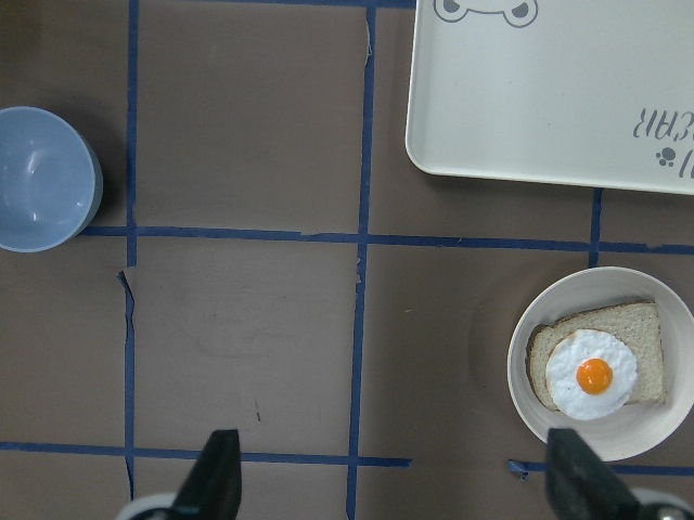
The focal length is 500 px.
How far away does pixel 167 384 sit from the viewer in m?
0.53

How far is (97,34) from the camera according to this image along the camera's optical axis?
0.51 m

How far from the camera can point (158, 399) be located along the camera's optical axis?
0.53 meters

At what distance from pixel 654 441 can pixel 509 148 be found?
332mm

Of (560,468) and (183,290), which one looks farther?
(183,290)

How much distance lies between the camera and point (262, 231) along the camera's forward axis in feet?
1.71

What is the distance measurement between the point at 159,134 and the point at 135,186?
0.06m

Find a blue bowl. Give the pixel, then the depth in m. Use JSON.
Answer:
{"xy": [42, 179], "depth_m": 0.509}

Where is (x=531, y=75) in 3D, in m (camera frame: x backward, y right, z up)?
(-0.509, 0.184, 0.189)

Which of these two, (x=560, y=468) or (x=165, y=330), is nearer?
(x=560, y=468)

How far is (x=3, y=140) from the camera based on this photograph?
1.612ft

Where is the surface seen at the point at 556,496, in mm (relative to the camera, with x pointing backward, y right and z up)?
(-138, 57, -65)

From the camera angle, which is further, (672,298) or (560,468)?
(672,298)

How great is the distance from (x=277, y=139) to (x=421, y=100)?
0.498 feet

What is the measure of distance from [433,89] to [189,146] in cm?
25.5

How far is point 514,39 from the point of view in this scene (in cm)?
50.6

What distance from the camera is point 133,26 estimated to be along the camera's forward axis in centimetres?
50.7

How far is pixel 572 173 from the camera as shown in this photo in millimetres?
514
